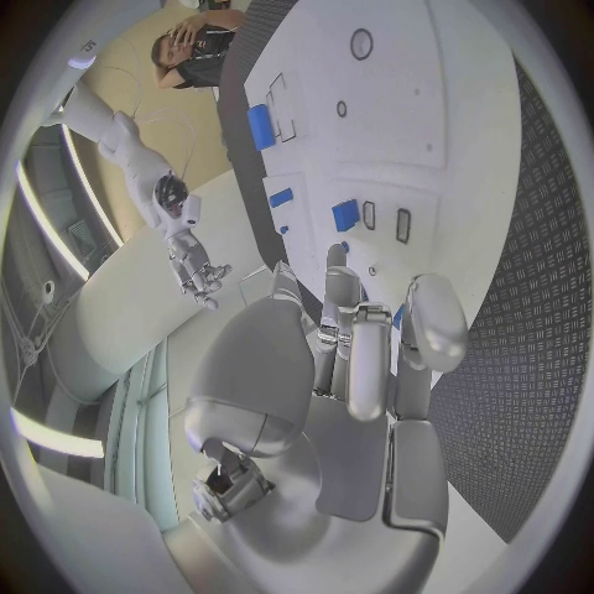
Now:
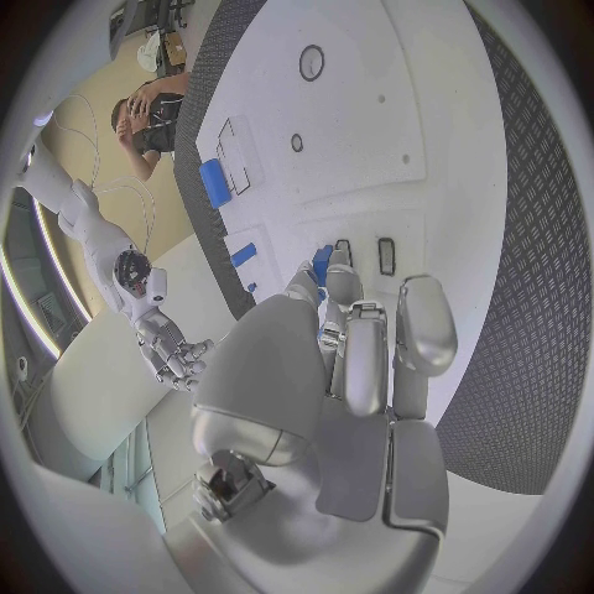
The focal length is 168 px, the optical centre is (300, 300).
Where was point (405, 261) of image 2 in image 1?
[417, 234]
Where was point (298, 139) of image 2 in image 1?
[343, 106]
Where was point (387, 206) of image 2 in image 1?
[410, 183]
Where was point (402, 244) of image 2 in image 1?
[417, 218]
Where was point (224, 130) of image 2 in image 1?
[276, 82]
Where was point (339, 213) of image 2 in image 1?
[370, 178]
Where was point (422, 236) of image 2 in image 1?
[435, 217]
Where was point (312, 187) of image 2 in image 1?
[350, 151]
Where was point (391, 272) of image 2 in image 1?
[405, 240]
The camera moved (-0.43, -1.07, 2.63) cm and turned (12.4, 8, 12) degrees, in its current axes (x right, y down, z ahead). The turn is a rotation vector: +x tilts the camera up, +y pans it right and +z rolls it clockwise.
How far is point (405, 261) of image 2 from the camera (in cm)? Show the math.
In image 1: (417, 234)
Lens distortion: too large to triangulate
Estimated depth ≈ 9.9 cm
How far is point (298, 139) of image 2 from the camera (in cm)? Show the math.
In image 1: (343, 106)
Lens distortion: too large to triangulate
Estimated depth ≈ 10.6 cm
